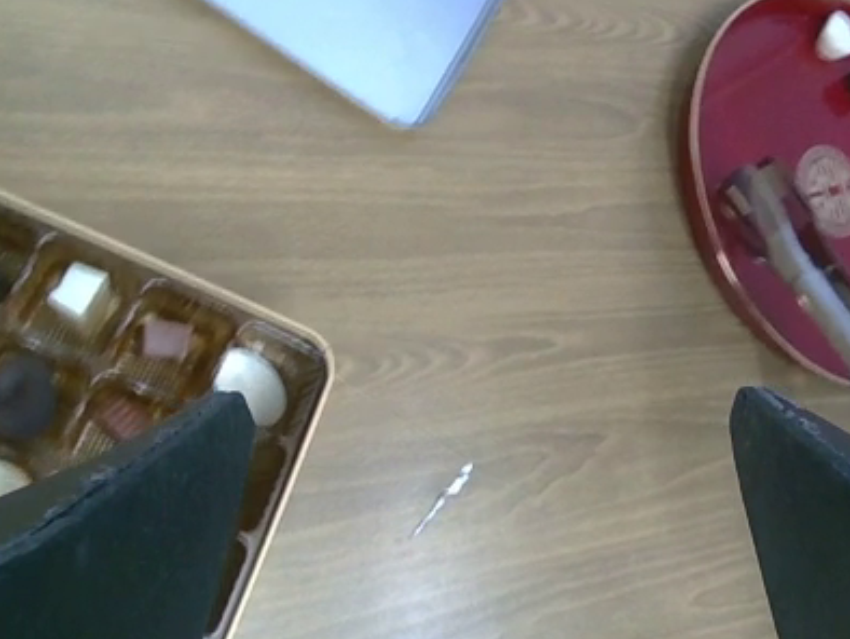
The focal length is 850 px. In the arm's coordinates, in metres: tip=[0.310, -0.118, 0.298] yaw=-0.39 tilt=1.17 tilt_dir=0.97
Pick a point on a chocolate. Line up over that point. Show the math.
Chocolate: at (18, 400)
Where the gripper would land: (226, 478)
Gap right in the image ≈ -0.091 m
Gap up in the image ≈ 0.029 m
Image right, in the arm's axes = (cos(yaw), sin(yaw)) = (cos(-0.39), sin(-0.39)) = (0.925, -0.380)
Image up, in the arm's axes = (-sin(yaw), cos(yaw)) = (0.380, 0.925)
Move = gap right × image right + gap up × image up = -0.091 × (0.925, -0.380) + 0.029 × (0.380, 0.925) = (-0.073, 0.061) m
Goal = tip + move = (0.310, -0.118) + (-0.073, 0.061) = (0.237, -0.057) m
Distance to move = √((-0.073)² + 0.061²) = 0.095 m
Lined up before moving (within 0.02 m)? 0.095 ≥ 0.02, so no
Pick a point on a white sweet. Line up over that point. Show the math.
White sweet: at (242, 370)
Where the gripper would land: (226, 478)
Gap right in the image ≈ -0.002 m
Gap up in the image ≈ 0.048 m
Image right, in the arm's axes = (cos(yaw), sin(yaw)) = (cos(-0.39), sin(-0.39)) = (0.925, -0.380)
Image up, in the arm's axes = (-sin(yaw), cos(yaw)) = (0.380, 0.925)
Move = gap right × image right + gap up × image up = -0.002 × (0.925, -0.380) + 0.048 × (0.380, 0.925) = (0.016, 0.045) m
Goal = tip + move = (0.310, -0.118) + (0.016, 0.045) = (0.326, -0.073) m
Distance to move = √(0.016² + 0.045²) = 0.048 m
Lined up before moving (within 0.02 m)? 0.048 ≥ 0.02, so no
